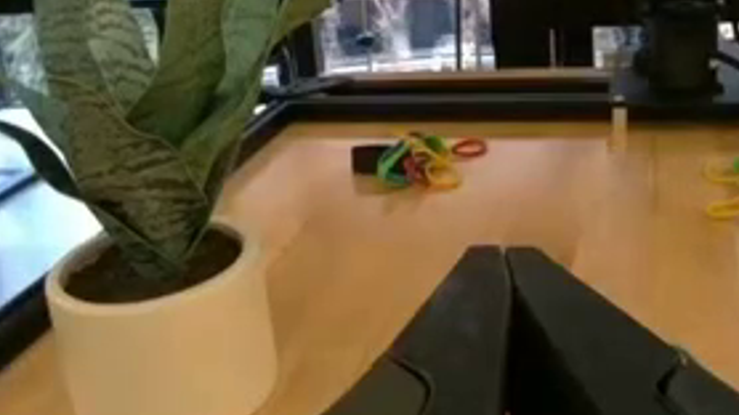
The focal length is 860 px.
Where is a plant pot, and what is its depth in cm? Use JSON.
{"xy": [166, 360], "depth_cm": 37.3}
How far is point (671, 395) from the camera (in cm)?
6.7
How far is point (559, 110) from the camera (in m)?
0.764
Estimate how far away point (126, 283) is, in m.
0.397
